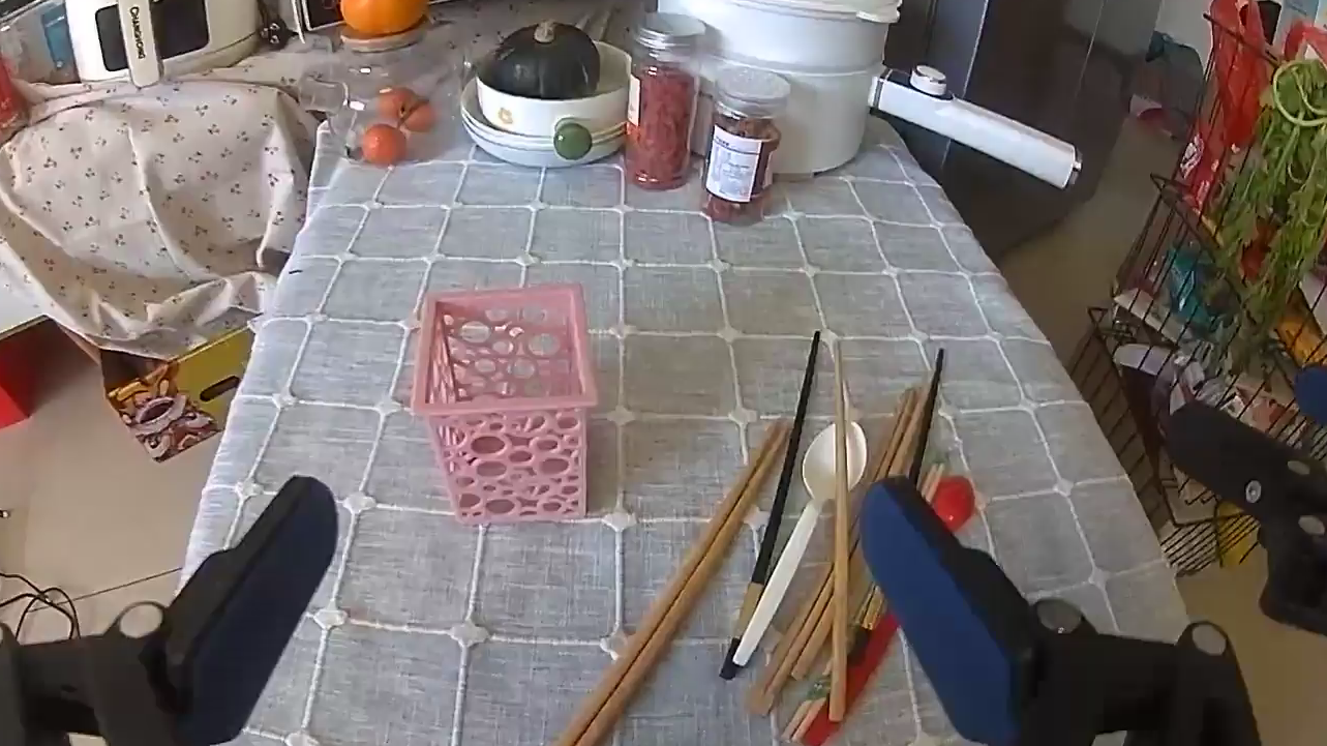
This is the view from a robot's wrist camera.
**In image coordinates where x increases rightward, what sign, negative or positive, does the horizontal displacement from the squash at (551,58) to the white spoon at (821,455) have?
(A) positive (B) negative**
(A)

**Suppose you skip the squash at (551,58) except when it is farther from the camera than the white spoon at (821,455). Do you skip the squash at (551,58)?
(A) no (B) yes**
(A)

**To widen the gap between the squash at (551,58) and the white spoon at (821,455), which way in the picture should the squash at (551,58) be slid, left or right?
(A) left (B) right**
(A)

